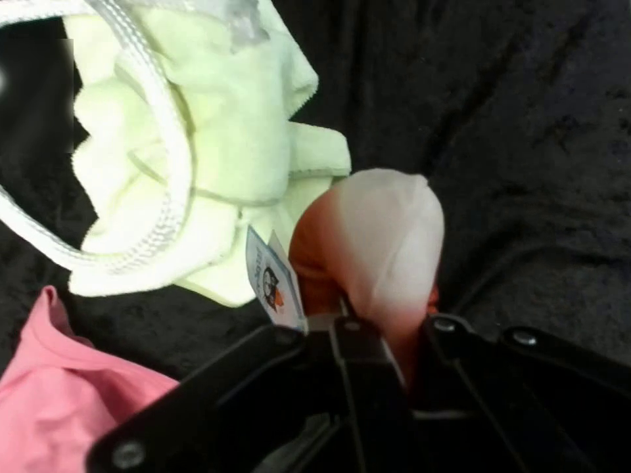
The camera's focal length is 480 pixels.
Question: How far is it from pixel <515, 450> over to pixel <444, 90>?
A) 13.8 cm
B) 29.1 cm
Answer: B) 29.1 cm

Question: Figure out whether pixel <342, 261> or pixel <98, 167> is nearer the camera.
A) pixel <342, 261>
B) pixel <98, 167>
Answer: A) pixel <342, 261>

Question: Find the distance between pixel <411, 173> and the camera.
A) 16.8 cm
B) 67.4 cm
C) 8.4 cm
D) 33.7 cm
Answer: D) 33.7 cm

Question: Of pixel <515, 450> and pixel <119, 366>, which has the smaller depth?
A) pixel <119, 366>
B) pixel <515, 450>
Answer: B) pixel <515, 450>

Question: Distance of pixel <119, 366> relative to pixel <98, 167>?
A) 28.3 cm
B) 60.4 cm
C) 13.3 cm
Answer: C) 13.3 cm

